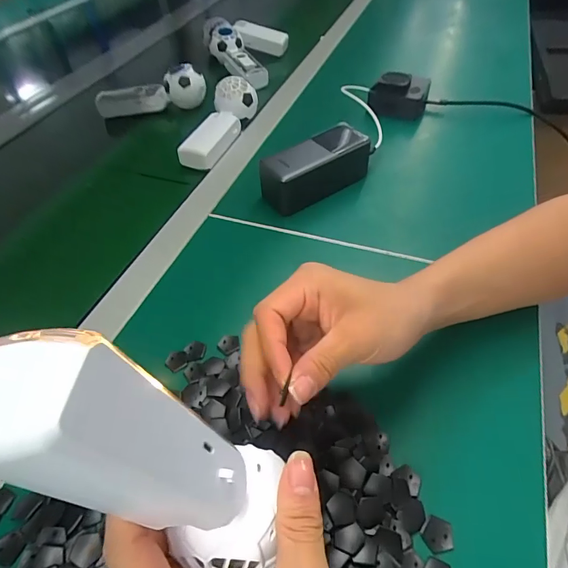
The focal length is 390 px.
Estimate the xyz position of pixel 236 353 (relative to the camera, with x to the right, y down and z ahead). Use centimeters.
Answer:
(-4.1, 5.9, 33.4)

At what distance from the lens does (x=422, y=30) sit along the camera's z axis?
925mm

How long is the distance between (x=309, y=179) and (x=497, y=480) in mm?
322

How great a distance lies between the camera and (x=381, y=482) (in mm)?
256

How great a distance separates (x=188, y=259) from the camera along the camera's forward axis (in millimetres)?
408

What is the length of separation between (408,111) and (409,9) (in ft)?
1.875

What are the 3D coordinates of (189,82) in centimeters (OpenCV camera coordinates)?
(-15.0, -31.9, 62.2)

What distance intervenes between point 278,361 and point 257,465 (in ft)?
0.174

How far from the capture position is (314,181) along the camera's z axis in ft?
1.446

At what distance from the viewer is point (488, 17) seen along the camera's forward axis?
93.0 centimetres

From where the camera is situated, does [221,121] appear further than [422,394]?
Yes

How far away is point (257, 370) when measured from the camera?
225 millimetres

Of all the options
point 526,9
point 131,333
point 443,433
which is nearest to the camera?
point 443,433

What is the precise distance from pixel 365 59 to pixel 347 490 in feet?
2.769

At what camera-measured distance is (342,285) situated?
0.241 metres

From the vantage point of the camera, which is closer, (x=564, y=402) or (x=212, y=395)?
(x=212, y=395)

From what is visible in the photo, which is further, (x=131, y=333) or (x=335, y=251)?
(x=335, y=251)

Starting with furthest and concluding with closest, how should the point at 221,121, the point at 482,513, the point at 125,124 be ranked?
the point at 125,124 > the point at 221,121 > the point at 482,513

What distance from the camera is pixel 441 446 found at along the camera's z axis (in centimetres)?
28.3

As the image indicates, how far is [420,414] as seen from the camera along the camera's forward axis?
0.968 feet

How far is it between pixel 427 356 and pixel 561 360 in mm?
1052

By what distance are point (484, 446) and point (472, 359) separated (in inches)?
2.48

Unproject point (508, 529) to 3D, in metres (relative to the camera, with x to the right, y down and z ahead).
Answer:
(0.141, 0.155, 0.248)
